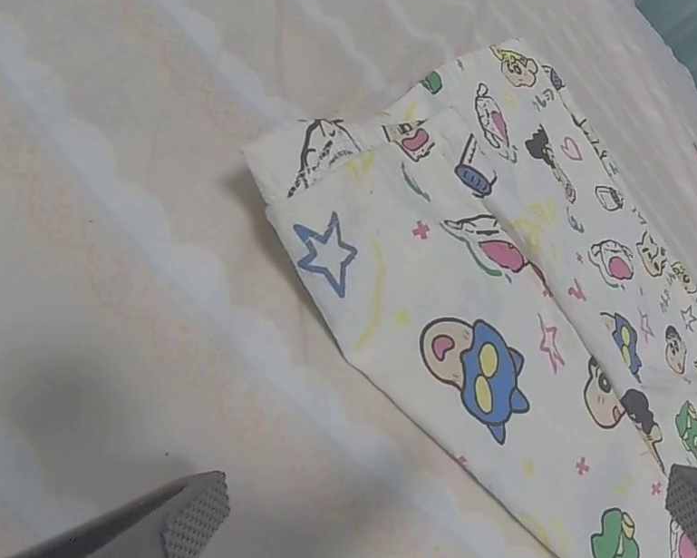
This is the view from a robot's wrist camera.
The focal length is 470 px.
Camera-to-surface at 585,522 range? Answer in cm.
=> 18cm
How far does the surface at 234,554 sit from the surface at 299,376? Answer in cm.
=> 6cm
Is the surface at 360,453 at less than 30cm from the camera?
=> yep
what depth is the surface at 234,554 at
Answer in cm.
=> 13cm
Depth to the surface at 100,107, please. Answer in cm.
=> 16cm
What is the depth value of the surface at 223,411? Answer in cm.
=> 14cm
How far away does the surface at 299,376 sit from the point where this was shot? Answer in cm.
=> 16cm
